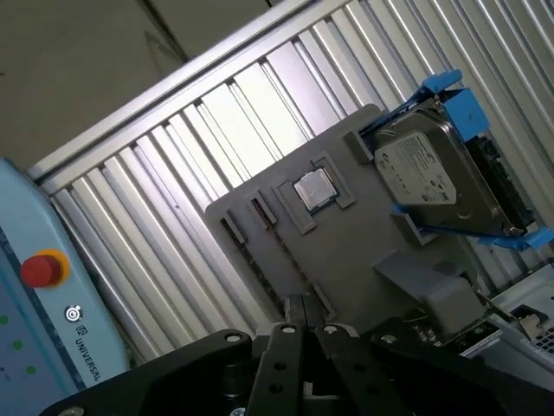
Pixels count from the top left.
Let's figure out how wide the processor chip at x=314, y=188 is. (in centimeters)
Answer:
approx. 3.3 centimeters
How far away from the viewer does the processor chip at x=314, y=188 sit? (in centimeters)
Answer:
approx. 33.6 centimeters
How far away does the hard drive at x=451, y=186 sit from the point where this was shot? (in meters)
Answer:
approx. 0.233 meters
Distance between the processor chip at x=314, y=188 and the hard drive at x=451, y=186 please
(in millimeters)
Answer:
approx. 132 millimeters
